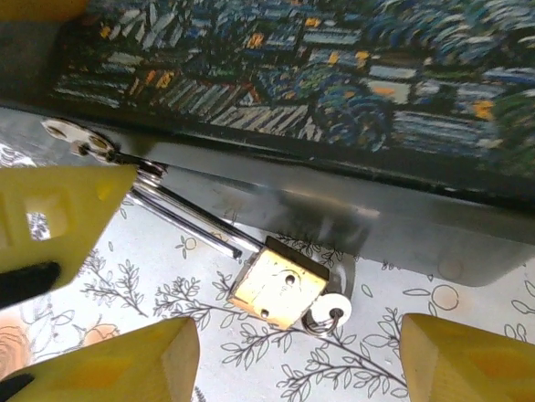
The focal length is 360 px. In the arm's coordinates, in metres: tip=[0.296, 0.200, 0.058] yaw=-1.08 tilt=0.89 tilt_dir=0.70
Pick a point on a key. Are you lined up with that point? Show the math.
Key: at (328, 311)
Spot straight below the gripper: (328, 340)
Error right in the image ≈ 0.002 m
Error up in the image ≈ 0.010 m
Image right, in the arm's axes = (cos(yaw), sin(yaw)) = (cos(-1.08), sin(-1.08)) = (0.471, -0.882)
Image up, in the arm's axes = (-sin(yaw), cos(yaw)) = (0.882, 0.471)
Move = error right × image right + error up × image up = 0.002 × (0.471, -0.882) + 0.010 × (0.882, 0.471) = (0.010, 0.003) m
Target = tip + move = (0.296, 0.200) + (0.010, 0.003) = (0.306, 0.203) m
Distance to move = √(0.010² + 0.003²) = 0.010 m
Lined up (within 0.02 m)? 0.010 < 0.02, so yes
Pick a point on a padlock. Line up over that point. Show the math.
Padlock: at (277, 284)
Spot straight below the gripper: (328, 340)
Error right in the image ≈ -0.011 m
Error up in the image ≈ 0.017 m
Image right, in the arm's axes = (cos(yaw), sin(yaw)) = (cos(-1.08), sin(-1.08)) = (0.471, -0.882)
Image up, in the arm's axes = (-sin(yaw), cos(yaw)) = (0.882, 0.471)
Move = error right × image right + error up × image up = -0.011 × (0.471, -0.882) + 0.017 × (0.882, 0.471) = (0.010, 0.018) m
Target = tip + move = (0.296, 0.200) + (0.010, 0.018) = (0.306, 0.218) m
Distance to move = √(0.010² + 0.018²) = 0.021 m
Lined up before the move (within 0.02 m)? 0.021 ≥ 0.02, so no
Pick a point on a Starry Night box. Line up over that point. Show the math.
Starry Night box: at (365, 60)
Spot straight below the gripper: (328, 340)
Error right in the image ≈ 0.026 m
Error up in the image ≈ 0.046 m
Image right, in the arm's axes = (cos(yaw), sin(yaw)) = (cos(-1.08), sin(-1.08)) = (0.471, -0.882)
Image up, in the arm's axes = (-sin(yaw), cos(yaw)) = (0.882, 0.471)
Move = error right × image right + error up × image up = 0.026 × (0.471, -0.882) + 0.046 × (0.882, 0.471) = (0.053, -0.001) m
Target = tip + move = (0.296, 0.200) + (0.053, -0.001) = (0.349, 0.199) m
Distance to move = √(0.053² + (-0.001)²) = 0.053 m
Lined up before the move (within 0.02 m)? 0.053 ≥ 0.02, so no
